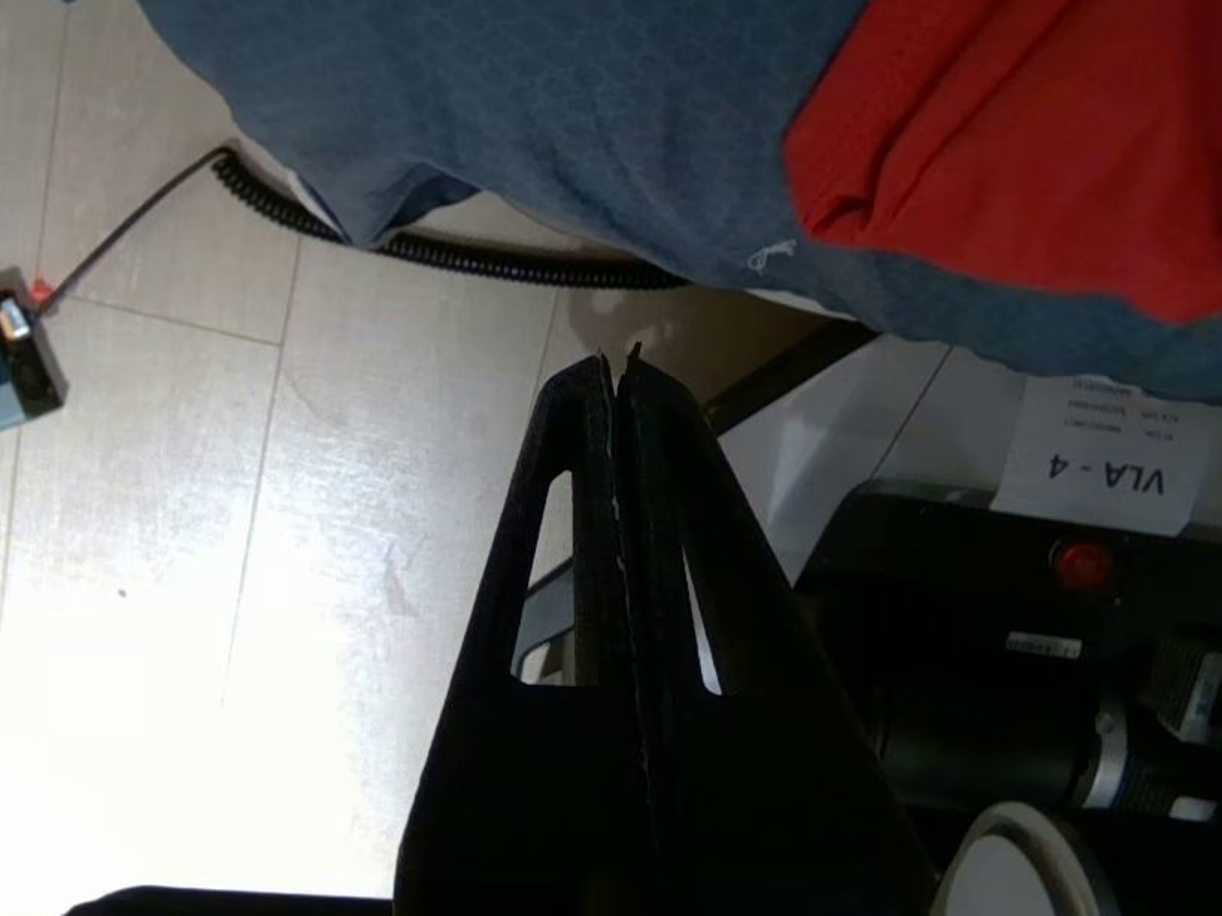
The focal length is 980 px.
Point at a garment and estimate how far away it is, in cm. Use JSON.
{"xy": [1140, 111], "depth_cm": 16.5}
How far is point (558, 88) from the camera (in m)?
0.212
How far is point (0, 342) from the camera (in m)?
0.747
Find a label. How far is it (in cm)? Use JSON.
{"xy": [1113, 446], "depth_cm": 47.7}
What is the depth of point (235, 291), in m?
0.736
